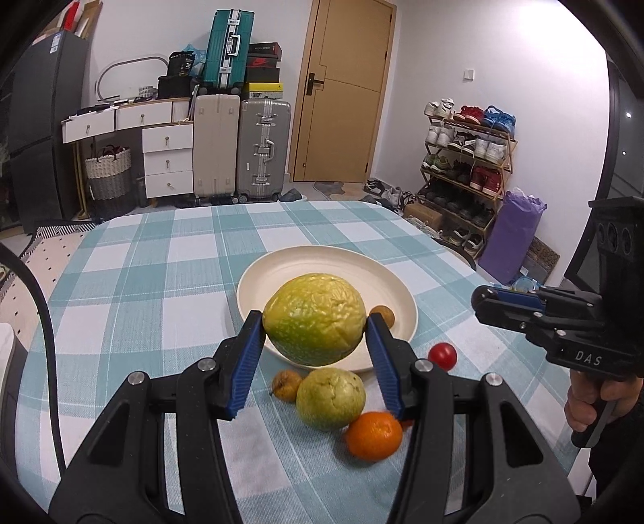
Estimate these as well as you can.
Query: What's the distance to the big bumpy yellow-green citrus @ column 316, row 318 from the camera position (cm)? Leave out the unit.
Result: 10.4
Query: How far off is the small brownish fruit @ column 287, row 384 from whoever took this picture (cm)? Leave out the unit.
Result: 18.3
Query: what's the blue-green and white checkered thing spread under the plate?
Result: a tablecloth
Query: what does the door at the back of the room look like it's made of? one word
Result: wood
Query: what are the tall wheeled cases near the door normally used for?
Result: packing clothes for travel
